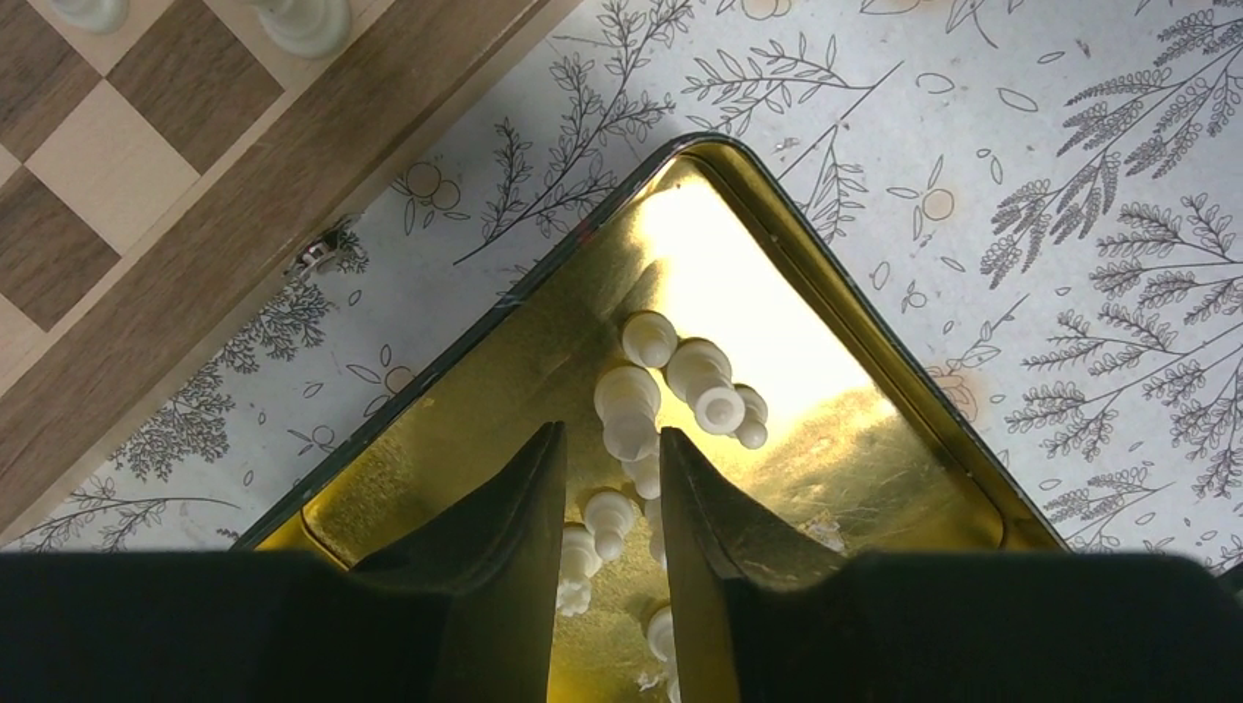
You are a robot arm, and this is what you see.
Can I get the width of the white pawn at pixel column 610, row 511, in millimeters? 15
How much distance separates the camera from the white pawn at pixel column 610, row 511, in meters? 0.195
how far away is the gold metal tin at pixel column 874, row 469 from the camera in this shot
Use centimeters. 20.0
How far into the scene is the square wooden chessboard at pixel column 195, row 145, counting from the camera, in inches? 6.1
